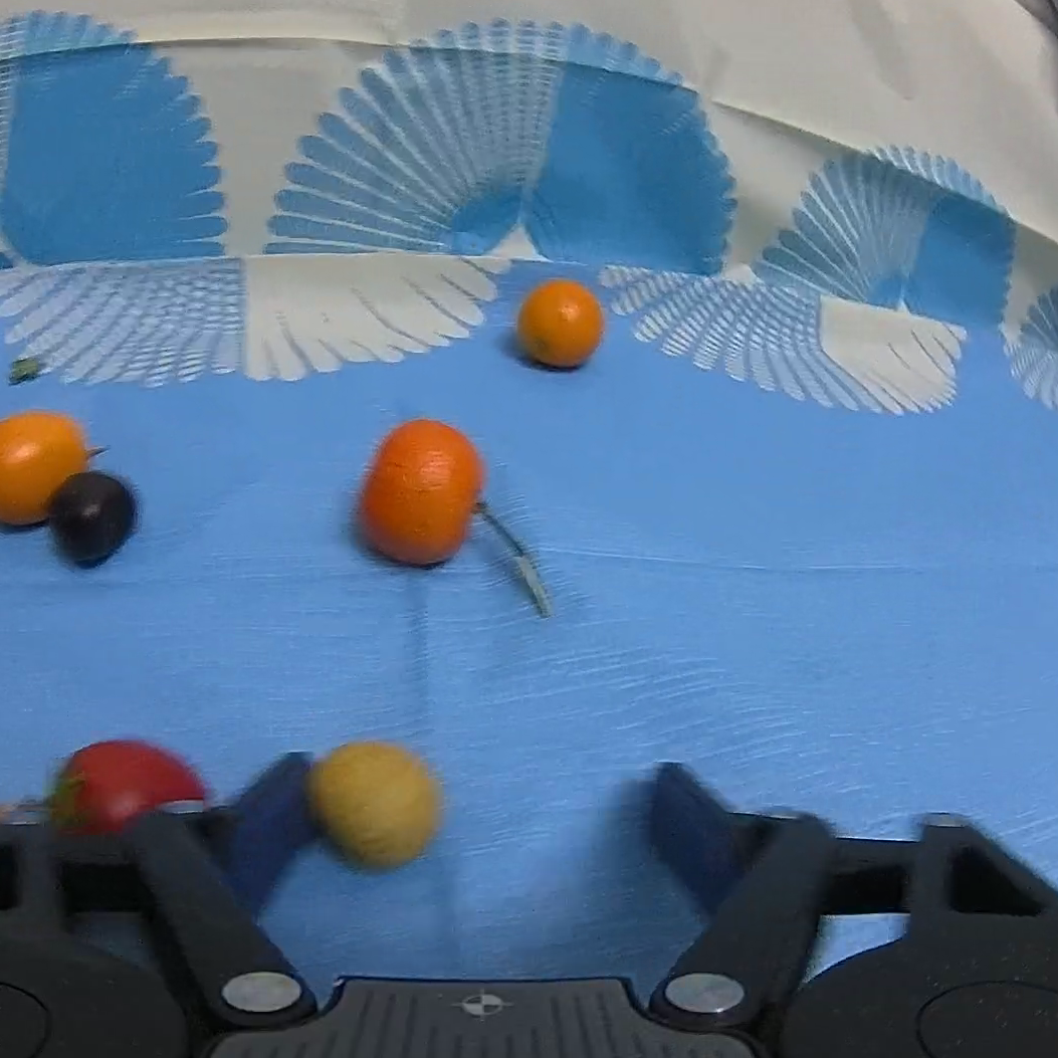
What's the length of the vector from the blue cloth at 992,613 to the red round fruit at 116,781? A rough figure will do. 0.27 m
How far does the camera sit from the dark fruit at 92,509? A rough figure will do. 0.18 m
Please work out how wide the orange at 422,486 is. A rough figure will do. 0.03 m
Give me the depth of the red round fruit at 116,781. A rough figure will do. 0.12 m
